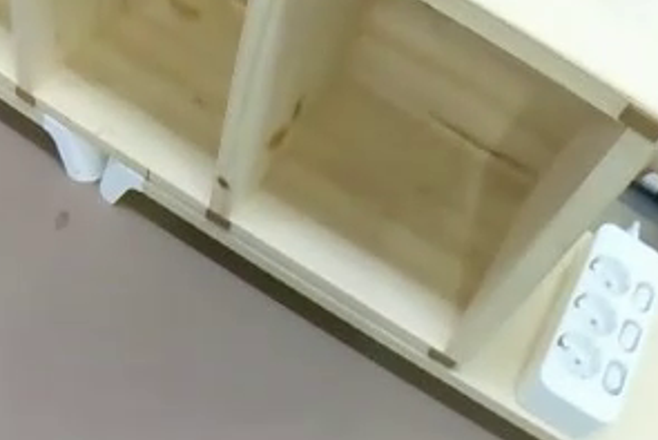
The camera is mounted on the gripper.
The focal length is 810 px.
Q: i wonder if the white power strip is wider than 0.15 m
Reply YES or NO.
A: NO
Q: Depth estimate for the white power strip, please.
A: 0.597 m
